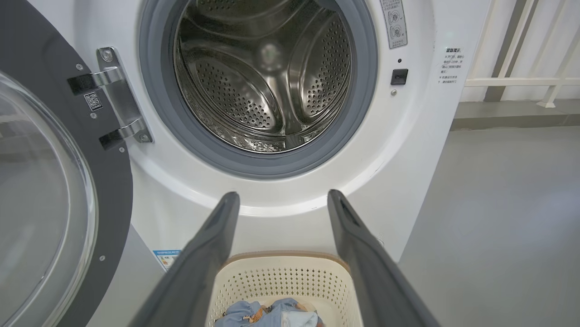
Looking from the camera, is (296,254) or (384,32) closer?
(384,32)

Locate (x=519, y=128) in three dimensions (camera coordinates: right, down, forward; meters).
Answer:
(1.225, -0.162, 1.141)

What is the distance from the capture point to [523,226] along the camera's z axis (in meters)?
0.625

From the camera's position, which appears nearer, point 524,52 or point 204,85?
point 204,85

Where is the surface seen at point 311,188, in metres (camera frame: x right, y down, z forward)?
(0.040, 0.057, 0.423)

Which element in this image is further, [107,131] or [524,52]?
[524,52]

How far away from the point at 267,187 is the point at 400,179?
0.239 meters

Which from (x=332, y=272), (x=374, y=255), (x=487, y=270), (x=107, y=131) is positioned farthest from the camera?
(x=487, y=270)

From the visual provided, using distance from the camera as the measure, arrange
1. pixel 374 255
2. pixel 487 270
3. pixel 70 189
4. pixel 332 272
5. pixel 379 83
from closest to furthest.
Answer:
pixel 374 255, pixel 70 189, pixel 379 83, pixel 332 272, pixel 487 270

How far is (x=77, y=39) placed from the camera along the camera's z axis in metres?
0.252

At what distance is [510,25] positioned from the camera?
42.16 inches

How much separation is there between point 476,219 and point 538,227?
17.3 centimetres

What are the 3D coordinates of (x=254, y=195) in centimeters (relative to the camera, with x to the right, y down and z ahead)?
(-6.6, 7.0, 42.6)

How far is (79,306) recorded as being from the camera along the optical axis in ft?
0.817

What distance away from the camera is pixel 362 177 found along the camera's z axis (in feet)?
1.305

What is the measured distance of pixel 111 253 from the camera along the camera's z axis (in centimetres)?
28.9

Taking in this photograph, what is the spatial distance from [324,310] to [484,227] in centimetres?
53.4

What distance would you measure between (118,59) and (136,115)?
0.076 m

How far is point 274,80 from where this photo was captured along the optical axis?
626 mm

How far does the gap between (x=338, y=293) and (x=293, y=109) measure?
489mm

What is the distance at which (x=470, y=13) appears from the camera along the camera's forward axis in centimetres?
26.0

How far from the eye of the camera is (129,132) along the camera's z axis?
31.0 centimetres

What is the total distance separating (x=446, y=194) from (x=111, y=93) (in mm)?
931
